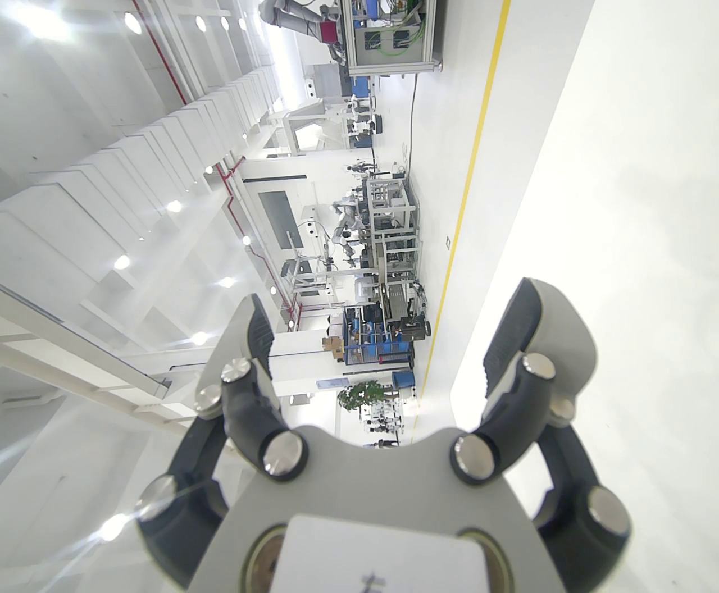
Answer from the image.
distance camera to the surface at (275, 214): 654.7 centimetres
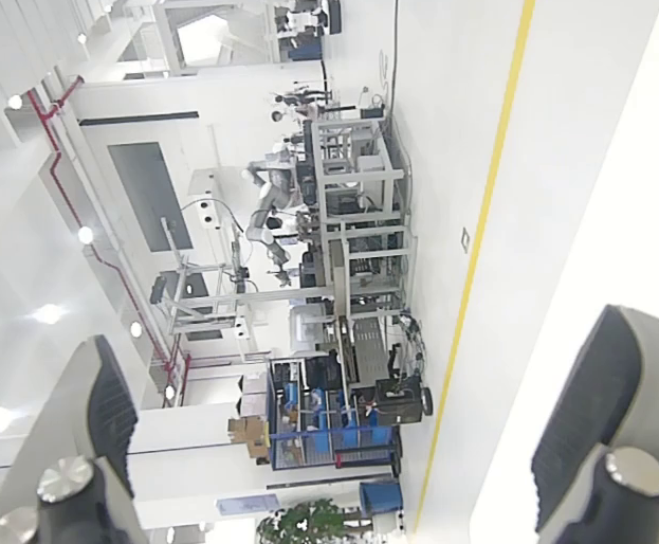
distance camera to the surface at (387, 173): 408.5 centimetres
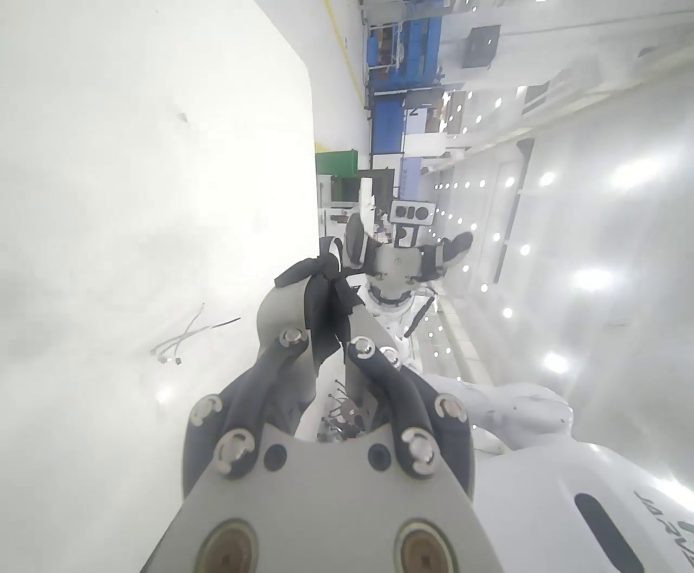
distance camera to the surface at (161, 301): 24.2 centimetres
